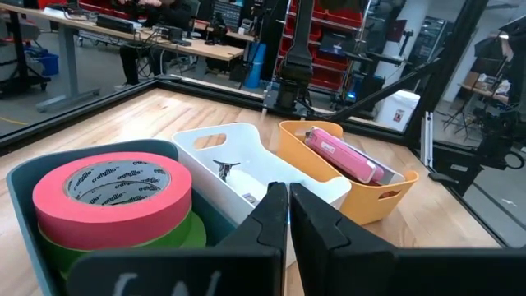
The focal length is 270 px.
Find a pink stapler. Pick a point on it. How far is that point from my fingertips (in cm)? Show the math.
Where the fingertips would meet: at (289, 197), depth ≈ 11.0 cm
Pink stapler: at (325, 144), depth ≈ 44.3 cm
Forward = object depth - fingertip depth = 44.3 - 11.0 = 33.3 cm
Right of the fingertips ≈ 9.1 cm
Down from the fingertips ≈ -2.9 cm
Distance = √(forward² + right² + down²) = √(33.3² + 9.1² + (-2.9)²) = 34.6 cm
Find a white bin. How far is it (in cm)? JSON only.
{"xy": [395, 112], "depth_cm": 346.6}
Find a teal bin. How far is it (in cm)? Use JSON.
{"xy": [28, 173], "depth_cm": 21.5}
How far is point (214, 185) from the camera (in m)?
0.270
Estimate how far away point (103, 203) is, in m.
0.263
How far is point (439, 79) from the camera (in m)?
0.664
